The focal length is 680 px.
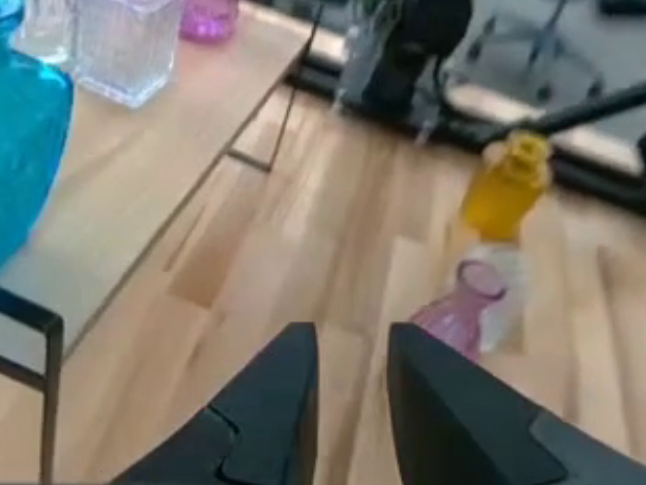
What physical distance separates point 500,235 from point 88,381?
0.44 m

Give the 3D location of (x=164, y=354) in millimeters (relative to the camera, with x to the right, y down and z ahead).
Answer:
(-114, 80, 484)

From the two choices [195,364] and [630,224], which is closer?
[195,364]

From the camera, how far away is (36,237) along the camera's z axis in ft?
1.09

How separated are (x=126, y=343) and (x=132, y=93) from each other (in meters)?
0.18

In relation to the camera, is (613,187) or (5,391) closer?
(5,391)

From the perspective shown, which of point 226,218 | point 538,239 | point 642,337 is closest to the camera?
point 226,218

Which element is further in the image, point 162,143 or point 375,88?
point 375,88

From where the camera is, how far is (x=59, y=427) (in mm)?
419

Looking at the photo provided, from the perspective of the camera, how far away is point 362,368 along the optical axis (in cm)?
53.0

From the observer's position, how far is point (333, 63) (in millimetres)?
849

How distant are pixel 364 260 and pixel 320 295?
69 millimetres

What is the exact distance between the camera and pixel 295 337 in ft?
0.33

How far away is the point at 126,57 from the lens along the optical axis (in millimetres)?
418

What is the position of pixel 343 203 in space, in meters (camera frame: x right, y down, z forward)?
(0.020, -0.039, 0.680)

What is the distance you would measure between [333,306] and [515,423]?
501 millimetres

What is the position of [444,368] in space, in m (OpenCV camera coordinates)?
(0.015, 0.016, 0.087)

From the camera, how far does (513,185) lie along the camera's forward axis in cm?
67.2

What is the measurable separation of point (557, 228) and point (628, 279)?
9.0 centimetres

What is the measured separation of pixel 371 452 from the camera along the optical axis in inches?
18.73

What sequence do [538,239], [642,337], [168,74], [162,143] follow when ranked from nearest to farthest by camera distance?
[162,143]
[168,74]
[642,337]
[538,239]

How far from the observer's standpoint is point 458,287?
476mm

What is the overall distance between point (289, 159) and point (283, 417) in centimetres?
64.6
